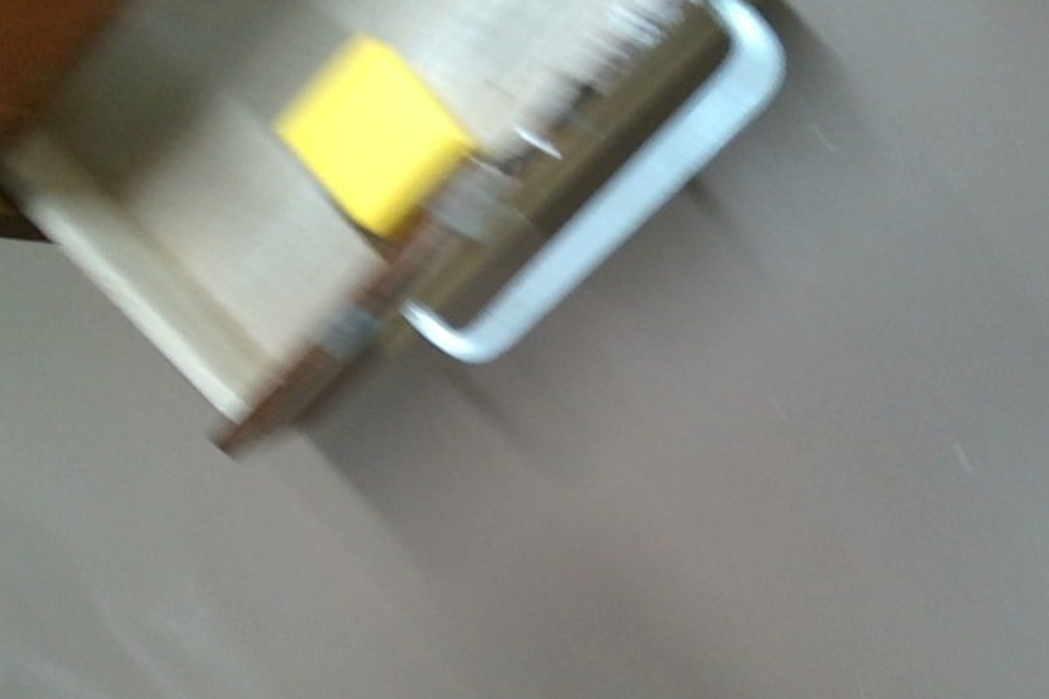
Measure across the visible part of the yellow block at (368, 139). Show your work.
Real span ≈ 5.1 cm
Edge pixels: (323, 185), (425, 83)
Apparent span = sqrt((425 - 323)^2 + (185 - 83)^2) = 144 px
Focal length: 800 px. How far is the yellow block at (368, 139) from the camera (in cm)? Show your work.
Distance = focal length * real span / apparent span = 800 * 5.1 / 144 = 28.3 cm
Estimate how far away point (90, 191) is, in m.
0.331
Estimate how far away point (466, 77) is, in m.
0.316
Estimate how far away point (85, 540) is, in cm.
52.0
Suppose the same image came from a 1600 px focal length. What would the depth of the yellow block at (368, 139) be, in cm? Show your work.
Distance = focal length * real span / apparent span = 1600 * 5.1 / 144 = 56.7 cm
